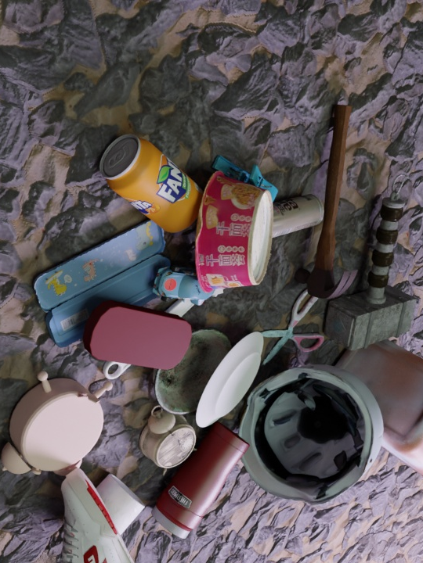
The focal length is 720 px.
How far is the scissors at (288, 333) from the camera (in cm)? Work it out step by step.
Opposite edges: (307, 290), (262, 364)
Physical span parallel to the image plane ≈ 15.9 cm
Span in the image = √((307 − 262)² + (364 − 290)²) = 87 px
Distance = focal length × physical span ÷ span in the image = 720 × 15.9 ÷ 87 = 131.6 cm
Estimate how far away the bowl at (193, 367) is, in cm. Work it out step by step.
Opposite edges: (211, 328), (165, 410)
Physical span parallel to the image plane ≈ 15.3 cm
Span in the image = √((211 − 165)² + (410 − 328)²) = 94 px
Distance = focal length × physical span ÷ span in the image = 720 × 15.3 ÷ 94 = 117.2 cm
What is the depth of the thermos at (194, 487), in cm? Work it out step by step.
Opposite edges: (230, 430), (166, 530)
Physical span parallel to the image plane ≈ 21.2 cm
Span in the image = √((230 − 166)² + (530 − 430)²) = 119 px
Distance = focal length × physical span ÷ span in the image = 720 × 21.2 ÷ 119 = 128.3 cm
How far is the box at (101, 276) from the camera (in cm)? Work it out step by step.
Opposite edges: (40, 307), (165, 241)
Physical span parallel to the image plane ≈ 20.2 cm
Span in the image = √((165 − 40)² + (307 − 241)²) = 141 px
Distance = focal length × physical span ÷ span in the image = 720 × 20.2 ÷ 141 = 103.1 cm
